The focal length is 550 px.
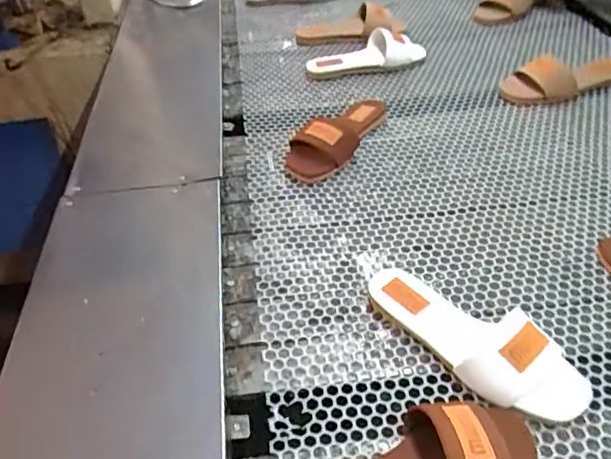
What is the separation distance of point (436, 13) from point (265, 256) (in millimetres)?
914

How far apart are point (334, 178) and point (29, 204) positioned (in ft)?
3.293

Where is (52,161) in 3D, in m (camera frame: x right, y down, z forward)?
(-0.644, -0.174, 1.407)

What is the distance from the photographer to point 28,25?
1.347 m

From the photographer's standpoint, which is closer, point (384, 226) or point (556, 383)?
point (556, 383)

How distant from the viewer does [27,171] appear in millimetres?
1426

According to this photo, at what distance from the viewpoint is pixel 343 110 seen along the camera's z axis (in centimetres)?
103.8

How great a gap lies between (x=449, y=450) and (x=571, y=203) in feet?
1.554

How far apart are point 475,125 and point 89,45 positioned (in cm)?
92.1

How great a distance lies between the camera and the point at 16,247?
1526 millimetres

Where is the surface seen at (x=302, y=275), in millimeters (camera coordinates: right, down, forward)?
(-3, 60, 716)

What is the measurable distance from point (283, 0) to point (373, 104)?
1.955 feet

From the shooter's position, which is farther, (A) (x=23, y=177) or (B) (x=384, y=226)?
(A) (x=23, y=177)

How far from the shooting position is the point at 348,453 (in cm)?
53.7

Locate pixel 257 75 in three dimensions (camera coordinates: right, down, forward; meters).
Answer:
(-0.103, -0.328, 1.173)

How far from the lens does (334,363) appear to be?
2.019ft

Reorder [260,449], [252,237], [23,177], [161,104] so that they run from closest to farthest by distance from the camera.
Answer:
1. [260,449]
2. [252,237]
3. [161,104]
4. [23,177]

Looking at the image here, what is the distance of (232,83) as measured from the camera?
1138mm

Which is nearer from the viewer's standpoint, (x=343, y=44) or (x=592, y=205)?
(x=592, y=205)

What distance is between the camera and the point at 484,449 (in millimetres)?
479

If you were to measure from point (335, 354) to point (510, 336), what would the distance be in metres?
0.188

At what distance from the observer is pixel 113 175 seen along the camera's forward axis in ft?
2.883

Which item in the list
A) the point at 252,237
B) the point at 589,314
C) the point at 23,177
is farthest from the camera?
the point at 23,177
